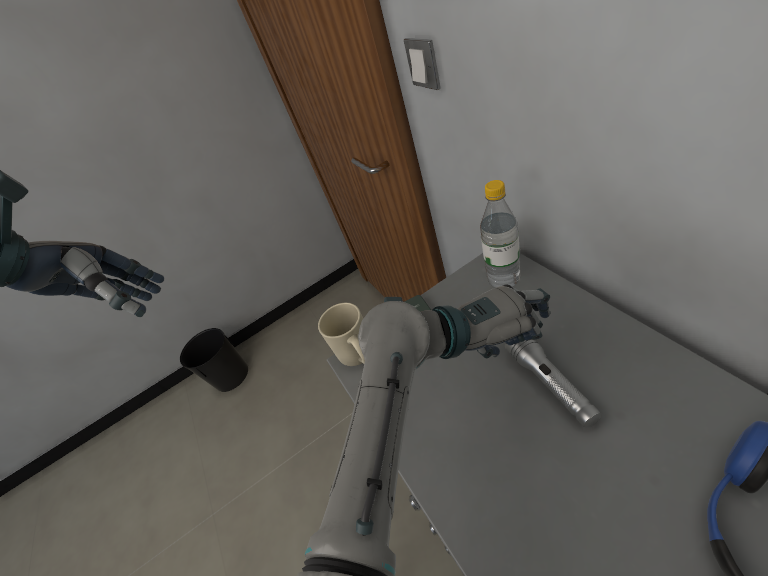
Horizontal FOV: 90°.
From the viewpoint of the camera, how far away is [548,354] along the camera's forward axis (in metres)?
0.630

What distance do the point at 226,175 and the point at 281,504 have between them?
143.4 centimetres

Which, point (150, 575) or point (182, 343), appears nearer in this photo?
point (150, 575)

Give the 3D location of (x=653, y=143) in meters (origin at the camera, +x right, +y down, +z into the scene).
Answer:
(0.321, -0.172, 0.461)

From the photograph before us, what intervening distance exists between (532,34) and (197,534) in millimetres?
1941

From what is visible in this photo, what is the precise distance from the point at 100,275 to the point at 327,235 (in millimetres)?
1774

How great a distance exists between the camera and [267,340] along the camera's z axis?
7.289ft

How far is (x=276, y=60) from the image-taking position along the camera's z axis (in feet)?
4.697

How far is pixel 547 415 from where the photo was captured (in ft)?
1.850

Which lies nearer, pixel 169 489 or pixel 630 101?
pixel 630 101

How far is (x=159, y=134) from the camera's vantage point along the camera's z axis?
156.5 centimetres

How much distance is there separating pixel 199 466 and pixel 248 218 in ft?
3.894

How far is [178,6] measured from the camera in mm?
1402

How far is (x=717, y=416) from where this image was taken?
19.79 inches

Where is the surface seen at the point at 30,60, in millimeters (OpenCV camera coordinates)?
(-1171, -754, 1282)

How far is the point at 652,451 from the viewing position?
19.54 inches

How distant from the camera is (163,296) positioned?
1904mm

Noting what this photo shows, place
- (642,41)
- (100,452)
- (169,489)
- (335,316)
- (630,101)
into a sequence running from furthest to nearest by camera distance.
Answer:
(100,452), (169,489), (335,316), (630,101), (642,41)

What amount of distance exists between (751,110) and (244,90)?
67.64 inches

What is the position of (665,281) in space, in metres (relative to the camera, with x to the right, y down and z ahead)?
(0.405, -0.009, 0.556)

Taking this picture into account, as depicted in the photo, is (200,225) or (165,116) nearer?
(165,116)

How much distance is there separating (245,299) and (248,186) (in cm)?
63.6

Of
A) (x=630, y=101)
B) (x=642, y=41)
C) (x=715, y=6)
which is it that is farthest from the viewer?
(x=630, y=101)
